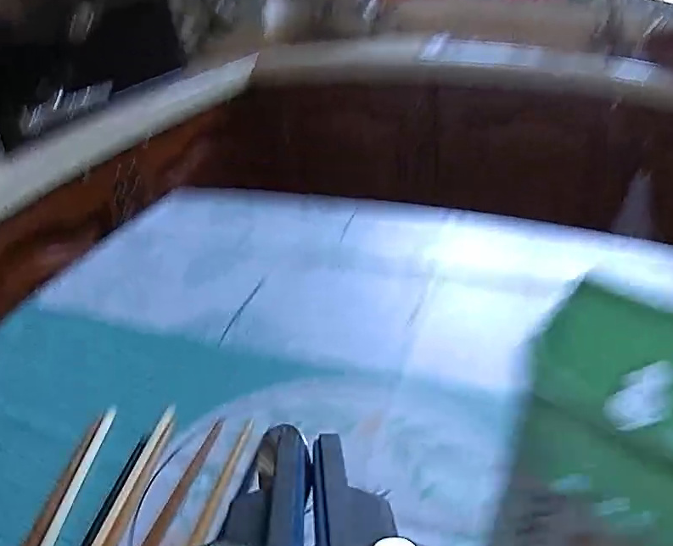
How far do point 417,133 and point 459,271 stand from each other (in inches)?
22.68

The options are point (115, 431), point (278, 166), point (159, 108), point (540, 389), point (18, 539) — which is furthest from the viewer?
point (278, 166)

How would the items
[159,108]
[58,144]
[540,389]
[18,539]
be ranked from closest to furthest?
[540,389] < [18,539] < [58,144] < [159,108]

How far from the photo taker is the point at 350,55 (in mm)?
980

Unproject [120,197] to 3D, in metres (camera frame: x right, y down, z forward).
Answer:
(-0.302, -0.110, 0.682)

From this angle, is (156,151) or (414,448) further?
(156,151)

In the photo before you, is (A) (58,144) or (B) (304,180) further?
(B) (304,180)

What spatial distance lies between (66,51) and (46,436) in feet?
2.221

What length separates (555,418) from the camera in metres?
0.111

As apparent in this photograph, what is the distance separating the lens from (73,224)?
0.603 metres

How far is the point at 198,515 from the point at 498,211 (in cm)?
85.3

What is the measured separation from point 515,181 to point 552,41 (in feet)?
1.924

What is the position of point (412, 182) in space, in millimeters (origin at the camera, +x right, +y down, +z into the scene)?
(148, -175, 990)

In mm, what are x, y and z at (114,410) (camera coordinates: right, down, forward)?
(-144, 88, 306)

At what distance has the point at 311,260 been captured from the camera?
457 mm

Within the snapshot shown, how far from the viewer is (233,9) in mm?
1086

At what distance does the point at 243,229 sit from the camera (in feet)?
1.723

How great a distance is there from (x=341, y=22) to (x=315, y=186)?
444 mm

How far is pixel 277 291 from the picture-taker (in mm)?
420

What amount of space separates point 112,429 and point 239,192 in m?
0.764

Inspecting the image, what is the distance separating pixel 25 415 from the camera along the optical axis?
0.989 feet

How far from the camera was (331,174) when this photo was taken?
3.394 ft
